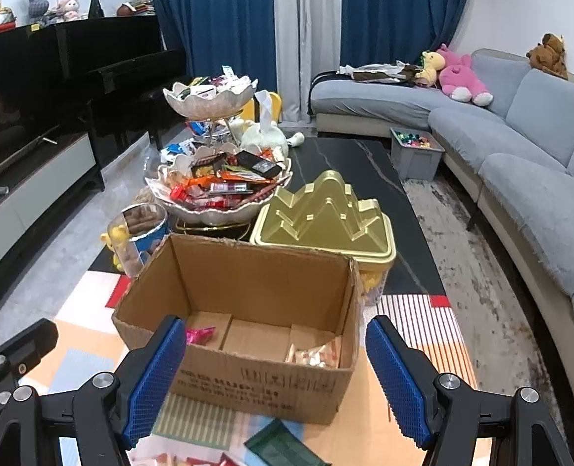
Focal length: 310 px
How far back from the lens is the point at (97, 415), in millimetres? Its depth is about 57mm.
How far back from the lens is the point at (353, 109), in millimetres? Its depth is about 1722mm.
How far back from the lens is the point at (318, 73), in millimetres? Its depth is about 2345mm.
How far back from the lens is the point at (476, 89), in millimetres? Its depth is about 1681mm.
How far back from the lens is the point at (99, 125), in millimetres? Its depth is about 1521mm.
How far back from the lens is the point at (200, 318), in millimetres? Its depth is about 430mm.
